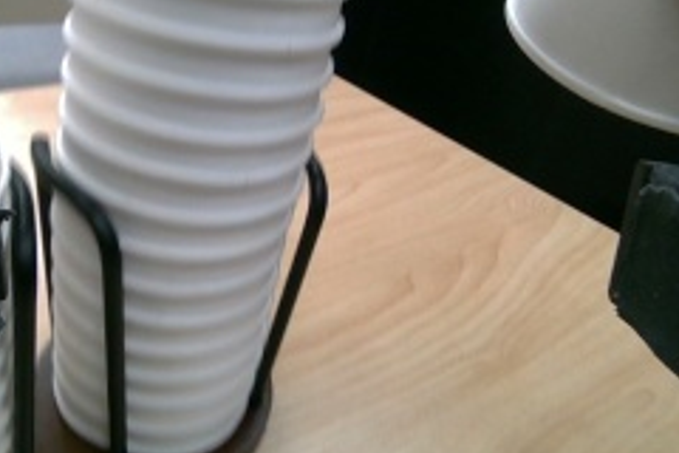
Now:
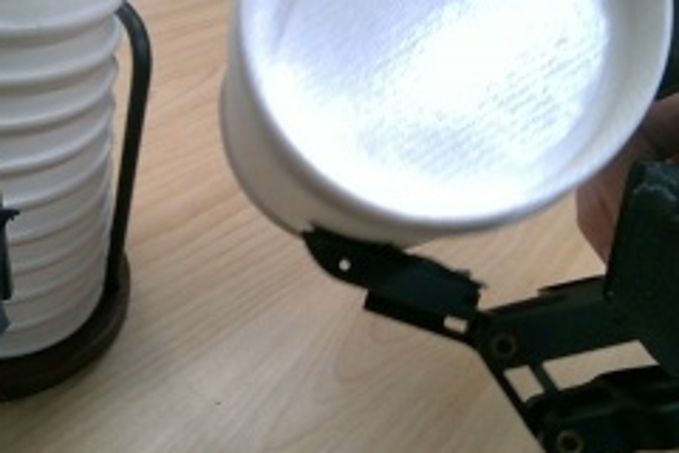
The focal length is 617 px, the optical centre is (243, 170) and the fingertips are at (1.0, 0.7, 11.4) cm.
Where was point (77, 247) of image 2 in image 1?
[233, 357]
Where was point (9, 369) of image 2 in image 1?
out of view
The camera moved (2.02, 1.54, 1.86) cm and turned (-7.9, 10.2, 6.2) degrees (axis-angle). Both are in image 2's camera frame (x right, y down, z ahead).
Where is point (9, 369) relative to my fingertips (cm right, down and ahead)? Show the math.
Same point in image 1: out of view, so can't triangulate
Estimated depth ≈ 22.4 cm
Right of the camera = (x − centre x) × depth ÷ focal length = (9 − 243) × 22.4 ÷ 617 = -8.5 cm
Down from the camera = (y − centre y) × depth ÷ focal length = (369 − 170) × 22.4 ÷ 617 = 7.2 cm
Offset = (right, down, depth) − fingertips = (-8.5, 7.2, 22.4) − (1.0, 0.7, 11.4) = (-9.5, 6.5, 11.0) cm
Is that point where the fingertips would close? no
